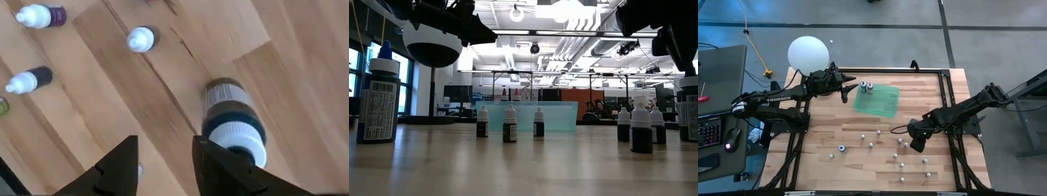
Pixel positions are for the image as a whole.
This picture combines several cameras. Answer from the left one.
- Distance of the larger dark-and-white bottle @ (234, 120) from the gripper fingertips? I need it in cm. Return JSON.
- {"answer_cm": 4.2}
